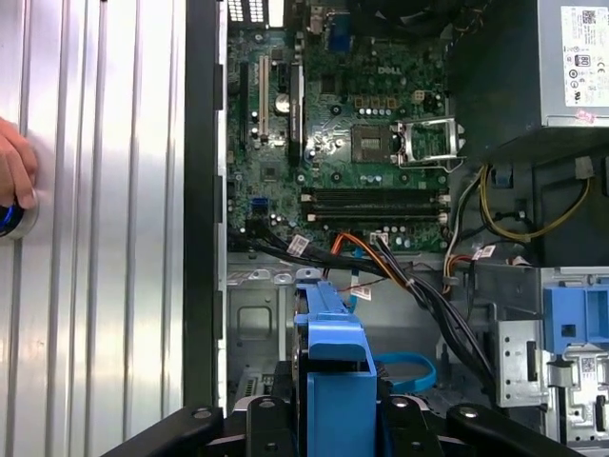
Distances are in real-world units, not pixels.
<question>I'm wondering how far point column 52, row 357 is from point column 372, row 100. No need to be exact.</question>
<answer>44 cm</answer>
<question>Looking at this photo, what's the depth of point column 117, row 367? No need to be exact.</question>
<answer>40 cm</answer>
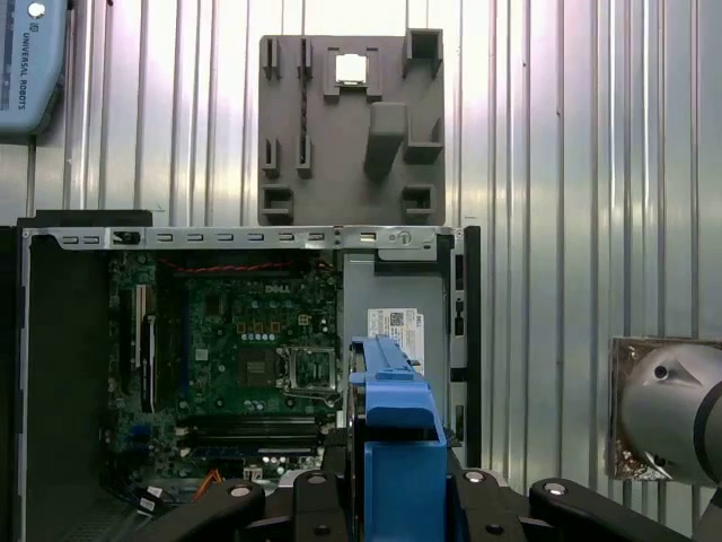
<question>I'm wondering how far point column 380, row 260 is from point column 549, row 262. No need to be exact.</question>
<answer>27 cm</answer>
<question>Looking at this photo, what's the depth of point column 549, row 262? No need to be exact.</question>
<answer>51 cm</answer>
